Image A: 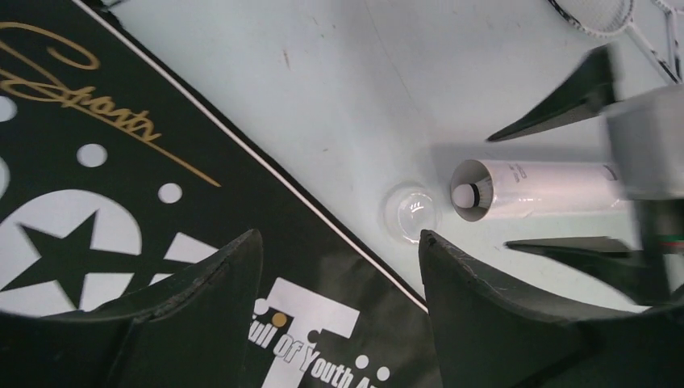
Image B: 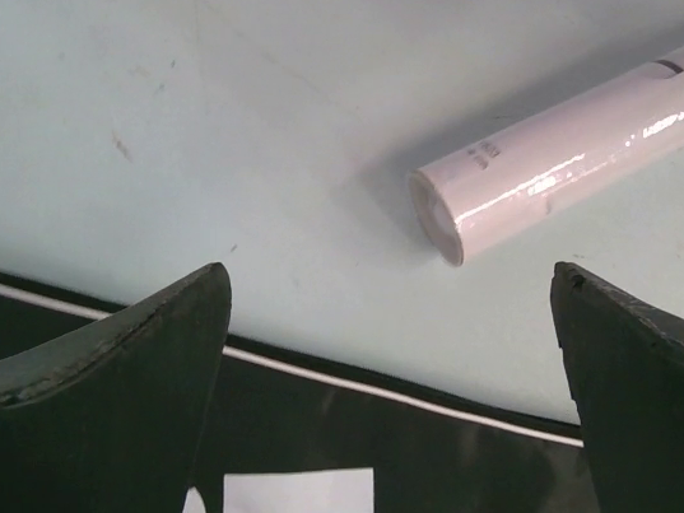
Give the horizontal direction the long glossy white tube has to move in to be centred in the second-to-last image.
left
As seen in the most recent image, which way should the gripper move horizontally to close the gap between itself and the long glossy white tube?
right
